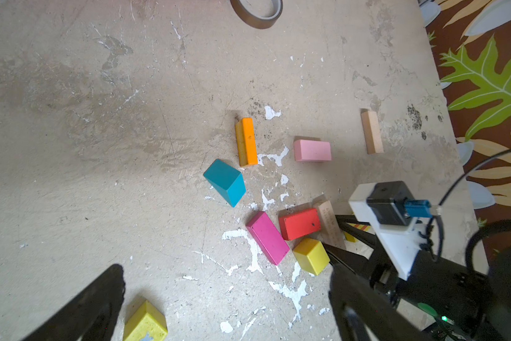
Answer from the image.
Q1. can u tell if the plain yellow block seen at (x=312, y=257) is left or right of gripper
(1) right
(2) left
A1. 1

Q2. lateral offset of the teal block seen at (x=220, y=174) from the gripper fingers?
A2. left: 0.5 cm

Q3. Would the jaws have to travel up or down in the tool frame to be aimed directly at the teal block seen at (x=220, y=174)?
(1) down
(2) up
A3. 1

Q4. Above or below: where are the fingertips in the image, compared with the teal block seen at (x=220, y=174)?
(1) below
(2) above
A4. 1

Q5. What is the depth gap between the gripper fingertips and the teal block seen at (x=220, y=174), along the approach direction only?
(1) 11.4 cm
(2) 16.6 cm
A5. 2

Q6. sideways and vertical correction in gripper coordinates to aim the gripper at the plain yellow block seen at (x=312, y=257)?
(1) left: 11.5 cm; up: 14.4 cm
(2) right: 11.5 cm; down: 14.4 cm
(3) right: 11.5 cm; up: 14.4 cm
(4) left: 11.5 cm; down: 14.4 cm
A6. 2

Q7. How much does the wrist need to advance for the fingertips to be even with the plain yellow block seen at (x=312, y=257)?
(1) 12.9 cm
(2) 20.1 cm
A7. 1

